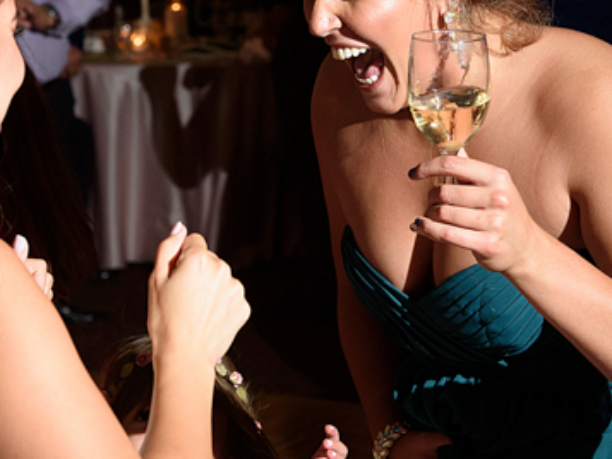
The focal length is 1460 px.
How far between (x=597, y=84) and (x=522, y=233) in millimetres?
331

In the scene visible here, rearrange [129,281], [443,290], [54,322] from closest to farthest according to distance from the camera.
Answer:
1. [54,322]
2. [443,290]
3. [129,281]

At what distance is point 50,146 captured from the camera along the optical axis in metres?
2.93

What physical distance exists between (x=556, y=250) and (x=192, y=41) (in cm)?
485

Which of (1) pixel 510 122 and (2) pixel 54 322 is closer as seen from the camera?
(2) pixel 54 322

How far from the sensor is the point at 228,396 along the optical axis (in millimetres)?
2086

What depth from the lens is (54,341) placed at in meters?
1.19

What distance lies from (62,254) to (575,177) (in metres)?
1.46

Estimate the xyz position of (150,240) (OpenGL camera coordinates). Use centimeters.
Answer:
(-61, -4, -575)

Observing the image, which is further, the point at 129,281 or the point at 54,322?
the point at 129,281

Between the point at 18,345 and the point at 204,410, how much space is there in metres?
0.19

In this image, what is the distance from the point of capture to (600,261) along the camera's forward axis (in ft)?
5.02

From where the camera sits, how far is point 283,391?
455cm

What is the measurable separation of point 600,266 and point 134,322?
3677 millimetres

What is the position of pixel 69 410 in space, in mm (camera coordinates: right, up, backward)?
(-189, -144, -1172)

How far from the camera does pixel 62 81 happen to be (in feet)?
16.8

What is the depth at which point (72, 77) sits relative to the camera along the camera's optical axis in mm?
5454

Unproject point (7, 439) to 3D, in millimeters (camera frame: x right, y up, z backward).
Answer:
(-239, -168, -1177)

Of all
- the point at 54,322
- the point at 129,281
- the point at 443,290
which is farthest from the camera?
the point at 129,281

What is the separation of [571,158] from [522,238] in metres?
0.29

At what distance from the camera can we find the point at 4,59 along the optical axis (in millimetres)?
1314

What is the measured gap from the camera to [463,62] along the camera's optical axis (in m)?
1.31
